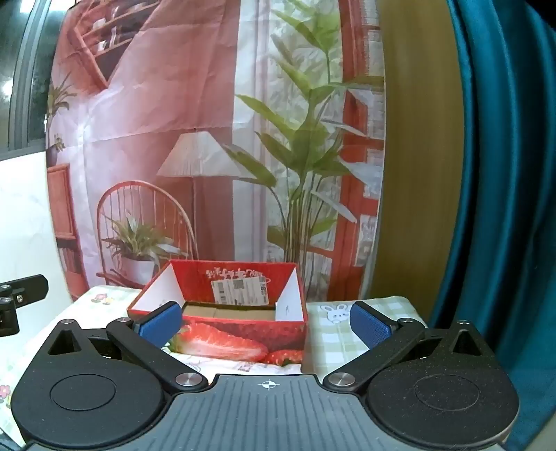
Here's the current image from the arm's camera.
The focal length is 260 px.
Q: Depth estimate for point (386, 167), please.
A: Roughly 0.623m
Q: Quick one: depth of point (170, 322)?
A: Roughly 0.113m
Q: How far is point (103, 434) from me, looking through this camera?
A: Roughly 0.032m
Q: distance camera point (182, 159)
A: Roughly 0.658m
Q: Calculate the distance from point (170, 322) to point (386, 167).
A: Roughly 0.670m
Q: Which one is closer up, point (315, 391) or point (233, 321)?
A: Point (315, 391)
Q: I want to know how far point (75, 99) is from the camera.
A: Roughly 0.652m
Q: Find the real distance, not the image one, between point (233, 321) and point (103, 434).
A: Roughly 0.363m
